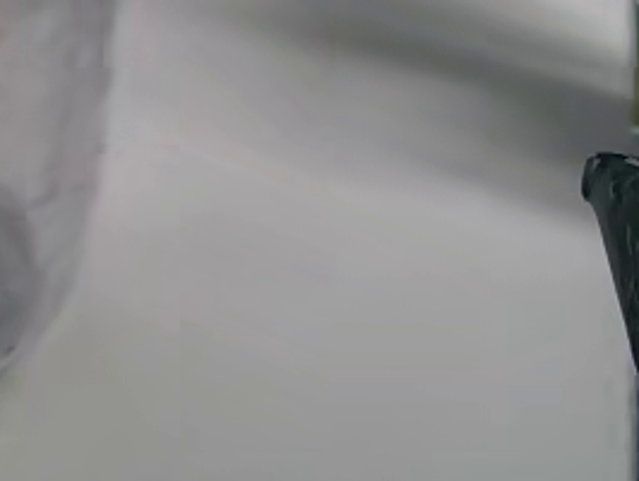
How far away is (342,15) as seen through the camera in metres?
0.378

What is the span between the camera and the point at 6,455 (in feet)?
0.819

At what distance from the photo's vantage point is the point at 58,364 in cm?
26.7

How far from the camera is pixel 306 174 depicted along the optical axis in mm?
323

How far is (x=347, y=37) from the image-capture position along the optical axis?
0.370 metres

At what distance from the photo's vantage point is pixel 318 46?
0.364 metres

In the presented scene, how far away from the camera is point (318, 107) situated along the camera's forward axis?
343mm

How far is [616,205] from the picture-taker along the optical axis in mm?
100

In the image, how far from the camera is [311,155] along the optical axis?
32.9cm
